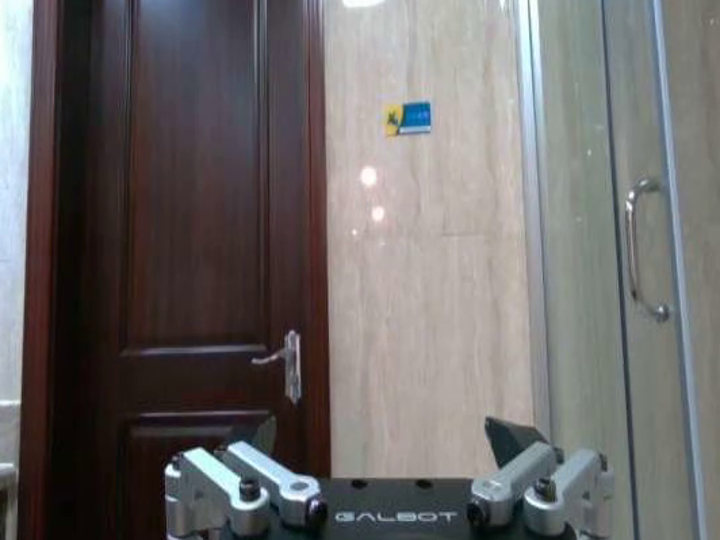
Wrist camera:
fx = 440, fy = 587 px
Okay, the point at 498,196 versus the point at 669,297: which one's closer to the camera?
The point at 669,297
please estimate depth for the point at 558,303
102.8 centimeters
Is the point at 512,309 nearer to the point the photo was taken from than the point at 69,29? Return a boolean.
True
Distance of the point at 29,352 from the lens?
115.6 centimeters
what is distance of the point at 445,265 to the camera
111.0 centimeters
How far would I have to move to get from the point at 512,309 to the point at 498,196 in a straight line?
21.4 centimeters
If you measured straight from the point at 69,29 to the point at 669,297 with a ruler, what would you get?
153.7 centimeters
